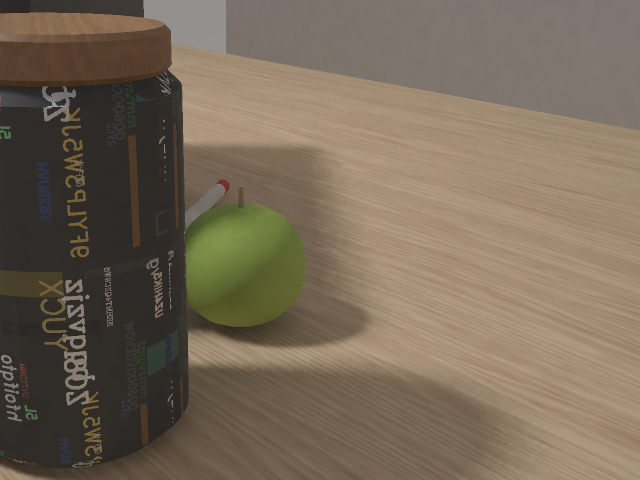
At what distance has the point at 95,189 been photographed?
254 mm

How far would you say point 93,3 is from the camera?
1.479 ft

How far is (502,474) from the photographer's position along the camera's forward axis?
294 mm

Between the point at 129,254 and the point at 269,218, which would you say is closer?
the point at 129,254

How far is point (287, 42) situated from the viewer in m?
4.795

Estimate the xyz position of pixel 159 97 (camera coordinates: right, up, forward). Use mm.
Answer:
(-51, 45, 263)

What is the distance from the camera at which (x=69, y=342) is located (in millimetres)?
267

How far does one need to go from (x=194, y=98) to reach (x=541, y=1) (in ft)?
8.359

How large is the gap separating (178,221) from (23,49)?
78 millimetres

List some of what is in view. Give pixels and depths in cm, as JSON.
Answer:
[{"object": "pen", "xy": [206, 201], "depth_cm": 55.6}]

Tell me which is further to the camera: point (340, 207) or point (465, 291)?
point (340, 207)

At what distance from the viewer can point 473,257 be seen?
1.631ft

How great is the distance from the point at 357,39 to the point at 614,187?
12.117 feet

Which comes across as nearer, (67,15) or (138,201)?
(138,201)

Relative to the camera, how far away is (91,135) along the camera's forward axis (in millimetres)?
248

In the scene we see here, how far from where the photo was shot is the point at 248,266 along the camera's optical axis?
1.204ft

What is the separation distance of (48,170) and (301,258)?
0.160 m

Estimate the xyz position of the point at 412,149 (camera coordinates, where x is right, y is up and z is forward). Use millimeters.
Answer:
(83, 82, 753)
